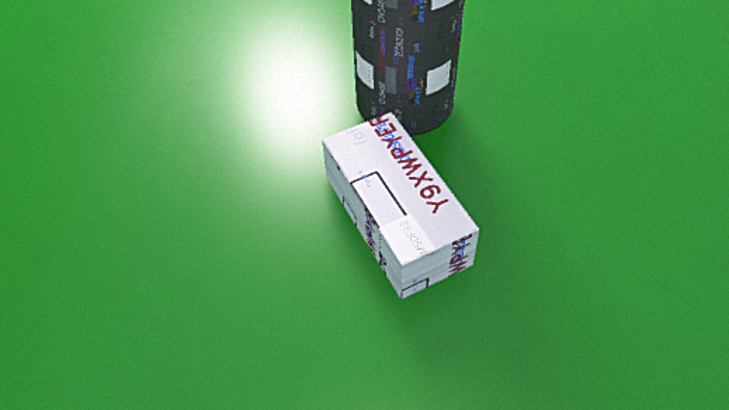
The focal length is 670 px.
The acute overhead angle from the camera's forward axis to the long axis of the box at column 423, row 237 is 25 deg.
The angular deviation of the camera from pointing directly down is 36 deg.
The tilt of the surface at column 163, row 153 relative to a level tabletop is 0 deg.
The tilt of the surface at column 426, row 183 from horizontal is 0 deg.
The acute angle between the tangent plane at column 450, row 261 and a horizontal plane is 90 deg.
